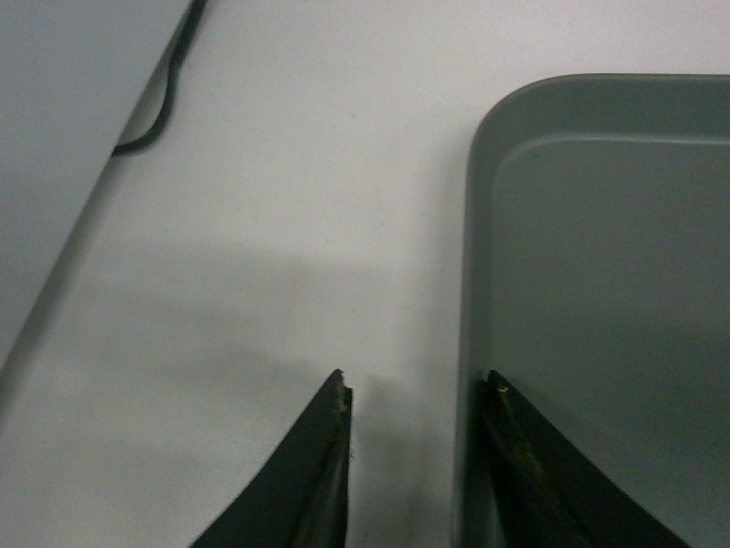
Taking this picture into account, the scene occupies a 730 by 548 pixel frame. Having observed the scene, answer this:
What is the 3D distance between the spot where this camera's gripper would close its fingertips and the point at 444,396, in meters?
0.015

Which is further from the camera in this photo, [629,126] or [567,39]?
[567,39]

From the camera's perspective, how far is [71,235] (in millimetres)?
142

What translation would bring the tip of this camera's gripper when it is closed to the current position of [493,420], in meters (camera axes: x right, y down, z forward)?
(0.013, 0.003, -0.016)

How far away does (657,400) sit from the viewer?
0.332 ft

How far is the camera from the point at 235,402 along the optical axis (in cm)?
11.6

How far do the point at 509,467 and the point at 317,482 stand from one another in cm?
3.3

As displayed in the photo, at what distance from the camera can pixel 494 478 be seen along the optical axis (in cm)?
8.5

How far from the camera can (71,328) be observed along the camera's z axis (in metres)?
0.129

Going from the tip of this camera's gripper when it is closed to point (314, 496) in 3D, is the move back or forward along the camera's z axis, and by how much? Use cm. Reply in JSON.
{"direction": "back", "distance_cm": 3.1}

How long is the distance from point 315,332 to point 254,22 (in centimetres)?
13.8

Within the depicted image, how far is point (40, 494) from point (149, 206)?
8.4 cm

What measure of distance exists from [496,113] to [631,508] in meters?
0.101

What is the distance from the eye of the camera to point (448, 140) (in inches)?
5.83

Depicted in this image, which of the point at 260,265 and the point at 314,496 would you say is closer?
the point at 314,496

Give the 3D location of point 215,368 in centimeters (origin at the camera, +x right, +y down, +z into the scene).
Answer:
(-4.2, 2.2, 12.0)

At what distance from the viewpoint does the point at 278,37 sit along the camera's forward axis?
180 millimetres

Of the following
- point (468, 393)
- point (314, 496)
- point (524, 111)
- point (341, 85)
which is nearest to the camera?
point (314, 496)

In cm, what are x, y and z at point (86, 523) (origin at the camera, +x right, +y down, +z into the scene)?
(-6.7, 5.6, 10.7)

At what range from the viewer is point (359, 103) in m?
0.157

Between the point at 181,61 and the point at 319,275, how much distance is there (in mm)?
108

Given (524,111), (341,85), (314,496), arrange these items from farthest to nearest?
(341,85)
(524,111)
(314,496)

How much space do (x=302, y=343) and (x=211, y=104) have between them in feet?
0.326

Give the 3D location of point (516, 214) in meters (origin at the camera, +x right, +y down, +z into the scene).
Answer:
(0.038, -0.019, 0.125)

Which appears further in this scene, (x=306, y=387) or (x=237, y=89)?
(x=237, y=89)

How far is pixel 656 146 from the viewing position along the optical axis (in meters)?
0.134

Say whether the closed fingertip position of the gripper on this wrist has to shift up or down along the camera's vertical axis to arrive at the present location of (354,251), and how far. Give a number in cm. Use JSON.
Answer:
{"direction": "up", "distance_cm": 3.2}
